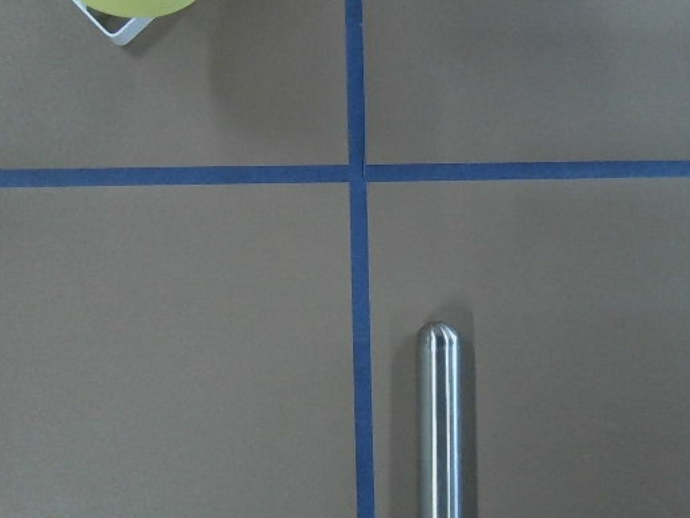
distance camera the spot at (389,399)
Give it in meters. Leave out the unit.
0.347

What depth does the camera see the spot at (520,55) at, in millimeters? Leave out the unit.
353

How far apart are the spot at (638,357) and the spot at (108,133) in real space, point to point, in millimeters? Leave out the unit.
326

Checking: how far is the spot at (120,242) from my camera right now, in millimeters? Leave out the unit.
343

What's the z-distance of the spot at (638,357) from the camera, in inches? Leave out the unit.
13.9

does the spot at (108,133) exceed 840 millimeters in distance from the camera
No.

